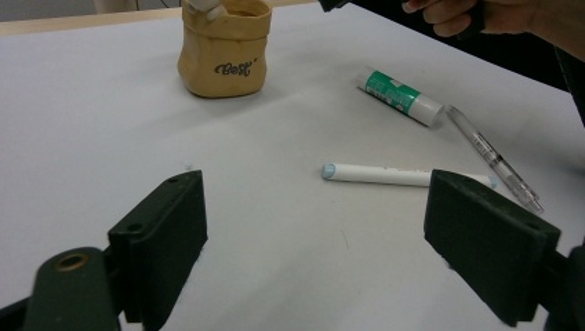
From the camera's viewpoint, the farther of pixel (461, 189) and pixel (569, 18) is pixel (569, 18).
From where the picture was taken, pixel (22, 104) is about 23.5cm away.
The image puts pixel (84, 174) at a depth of 19.5cm.
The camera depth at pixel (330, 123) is 28.6cm.
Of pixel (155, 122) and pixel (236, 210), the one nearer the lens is pixel (236, 210).
